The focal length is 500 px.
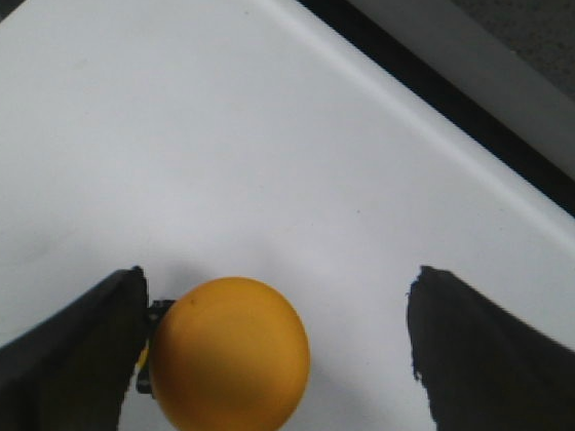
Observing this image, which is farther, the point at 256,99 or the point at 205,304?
the point at 256,99

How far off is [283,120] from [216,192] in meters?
0.046

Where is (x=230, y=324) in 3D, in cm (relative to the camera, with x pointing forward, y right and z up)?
(12.6, -1.4, -2.7)

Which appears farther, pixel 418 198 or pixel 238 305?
pixel 418 198

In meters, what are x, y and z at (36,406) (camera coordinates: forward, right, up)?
(0.072, -0.035, -0.026)

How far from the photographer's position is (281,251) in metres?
0.212

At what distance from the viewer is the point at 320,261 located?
21.6 cm

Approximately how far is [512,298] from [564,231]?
0.160 feet

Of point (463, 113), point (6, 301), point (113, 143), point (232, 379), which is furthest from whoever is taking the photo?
point (463, 113)

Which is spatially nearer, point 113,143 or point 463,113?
point 113,143

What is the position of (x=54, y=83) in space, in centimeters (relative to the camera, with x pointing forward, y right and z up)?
(19.8, -9.2, 5.2)

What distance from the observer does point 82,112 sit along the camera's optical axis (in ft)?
0.651

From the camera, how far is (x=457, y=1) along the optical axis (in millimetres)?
194

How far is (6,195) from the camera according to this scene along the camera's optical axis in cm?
18.5

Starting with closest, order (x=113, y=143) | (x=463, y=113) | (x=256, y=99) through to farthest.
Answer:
(x=113, y=143) < (x=256, y=99) < (x=463, y=113)

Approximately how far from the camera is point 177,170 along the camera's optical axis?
0.205 metres

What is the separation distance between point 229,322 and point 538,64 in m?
0.159

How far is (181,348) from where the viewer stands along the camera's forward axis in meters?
0.122

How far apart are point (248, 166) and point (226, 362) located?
0.107 m

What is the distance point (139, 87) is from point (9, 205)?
0.068 m

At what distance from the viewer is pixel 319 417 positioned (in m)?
0.203

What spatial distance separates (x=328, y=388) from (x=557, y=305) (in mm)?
122

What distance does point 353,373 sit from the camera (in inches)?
8.28
